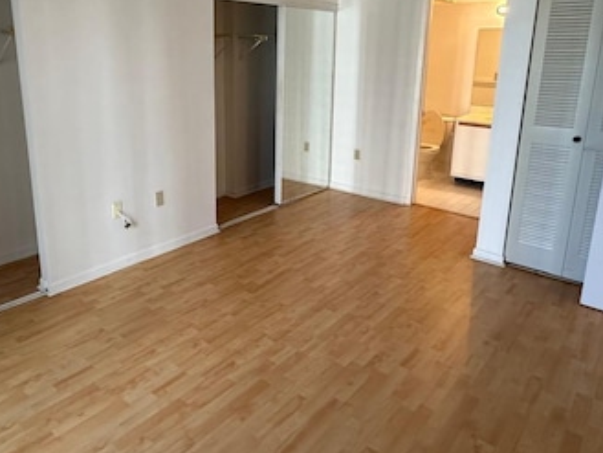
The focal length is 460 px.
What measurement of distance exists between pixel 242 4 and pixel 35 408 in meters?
3.97

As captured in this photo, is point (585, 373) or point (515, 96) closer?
point (585, 373)

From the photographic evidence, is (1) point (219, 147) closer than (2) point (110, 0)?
No

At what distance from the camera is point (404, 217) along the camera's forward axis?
4.52m

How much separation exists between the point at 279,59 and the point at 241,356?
2803 millimetres

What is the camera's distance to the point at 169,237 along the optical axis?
358 cm

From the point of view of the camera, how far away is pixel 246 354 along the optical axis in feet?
8.08

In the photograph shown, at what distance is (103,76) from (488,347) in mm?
2758

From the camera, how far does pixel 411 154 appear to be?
184 inches

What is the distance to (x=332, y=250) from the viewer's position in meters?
3.75

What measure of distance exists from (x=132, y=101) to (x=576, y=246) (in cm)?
316

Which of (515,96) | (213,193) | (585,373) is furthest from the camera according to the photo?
(213,193)

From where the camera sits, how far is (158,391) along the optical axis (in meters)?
2.18

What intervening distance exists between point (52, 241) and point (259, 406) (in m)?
1.68

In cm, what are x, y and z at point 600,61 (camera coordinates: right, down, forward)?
(182, -105, 295)

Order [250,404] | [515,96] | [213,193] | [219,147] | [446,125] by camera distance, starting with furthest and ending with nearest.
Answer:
[446,125] > [219,147] > [213,193] > [515,96] > [250,404]

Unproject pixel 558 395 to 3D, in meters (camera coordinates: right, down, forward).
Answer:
(1.13, 0.72, 2.36)

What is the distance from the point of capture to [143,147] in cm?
317

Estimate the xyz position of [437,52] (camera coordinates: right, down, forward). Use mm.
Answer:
(1754, -2354, 6072)

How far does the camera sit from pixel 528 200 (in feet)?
11.3

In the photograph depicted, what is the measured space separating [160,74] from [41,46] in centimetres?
86

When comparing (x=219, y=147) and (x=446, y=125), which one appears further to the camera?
(x=446, y=125)

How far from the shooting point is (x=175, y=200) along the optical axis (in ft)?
11.6
